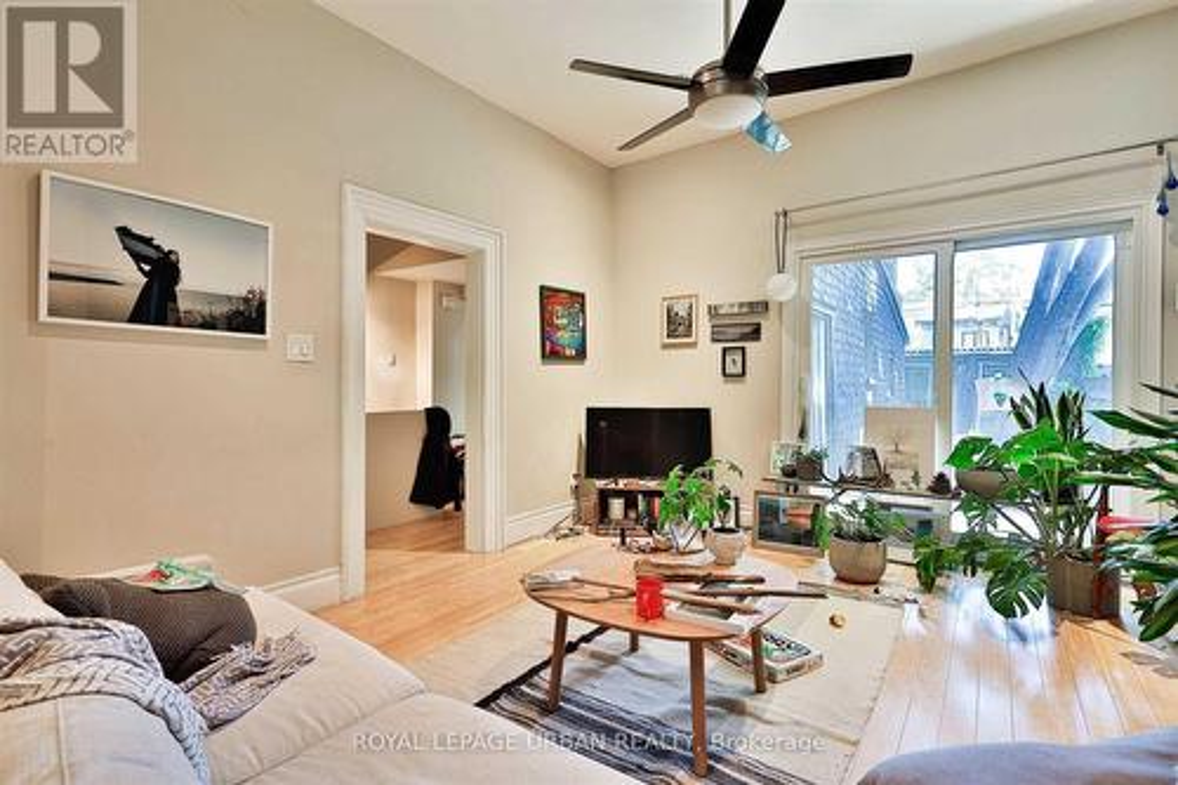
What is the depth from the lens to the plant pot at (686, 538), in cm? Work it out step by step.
Edge pixels: (665, 532), (703, 532)
Actual span parallel to the image plane ≈ 14.6 cm
Apparent span = 703 - 665 = 38 px
Focal length ≈ 570 px
Distance = focal length · actual span / apparent span = 570 · 14.6 / 38 = 219.0 cm
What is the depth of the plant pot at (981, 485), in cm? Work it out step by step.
Edge pixels: (956, 476), (1006, 482)
Actual span parallel to the image plane ≈ 26.7 cm
Apparent span = √((1006 - 956)² + (482 - 476)²) = 50 px
Distance = focal length · actual span / apparent span = 570 · 26.7 / 50 = 304.4 cm
